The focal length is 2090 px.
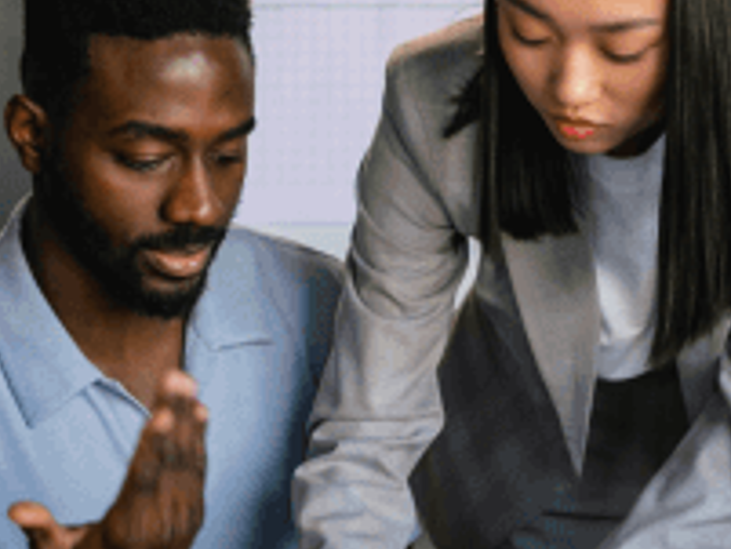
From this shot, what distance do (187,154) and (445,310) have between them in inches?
10.5

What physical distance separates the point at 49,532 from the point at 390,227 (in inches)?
17.1

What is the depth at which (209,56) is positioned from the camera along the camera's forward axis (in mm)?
1906

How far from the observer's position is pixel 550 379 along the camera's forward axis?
197 centimetres

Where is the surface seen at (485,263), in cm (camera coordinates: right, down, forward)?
(12, -1, 203)

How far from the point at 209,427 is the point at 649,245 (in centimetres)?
44

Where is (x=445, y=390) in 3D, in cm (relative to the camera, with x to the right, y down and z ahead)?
(8, 12, 219)

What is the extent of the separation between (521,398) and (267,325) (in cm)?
27

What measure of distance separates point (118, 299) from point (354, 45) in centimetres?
110

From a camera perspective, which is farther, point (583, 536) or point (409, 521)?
point (583, 536)

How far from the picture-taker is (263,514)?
201 centimetres

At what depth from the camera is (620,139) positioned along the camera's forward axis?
173 centimetres

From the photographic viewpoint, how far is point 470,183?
6.01ft

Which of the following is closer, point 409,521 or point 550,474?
point 409,521

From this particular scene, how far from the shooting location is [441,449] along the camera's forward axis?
221 cm

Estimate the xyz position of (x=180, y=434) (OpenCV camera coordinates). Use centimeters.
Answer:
(-13, 12, 159)

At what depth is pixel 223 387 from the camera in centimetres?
200

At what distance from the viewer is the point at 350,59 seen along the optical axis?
298 cm

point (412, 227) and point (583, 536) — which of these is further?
point (583, 536)

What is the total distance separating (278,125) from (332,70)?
11 centimetres

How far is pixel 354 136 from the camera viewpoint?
298 centimetres
